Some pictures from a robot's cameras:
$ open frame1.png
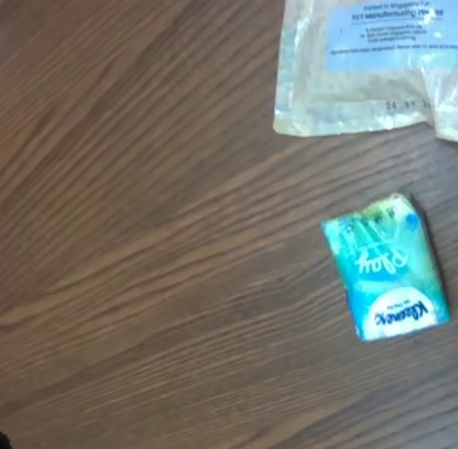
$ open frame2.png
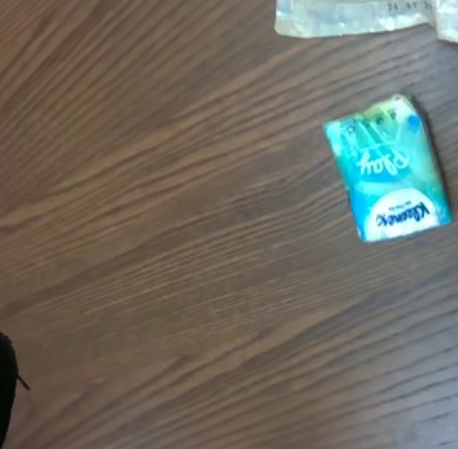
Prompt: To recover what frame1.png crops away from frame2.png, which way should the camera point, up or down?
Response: Down

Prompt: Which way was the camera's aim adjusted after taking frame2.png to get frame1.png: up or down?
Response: Up

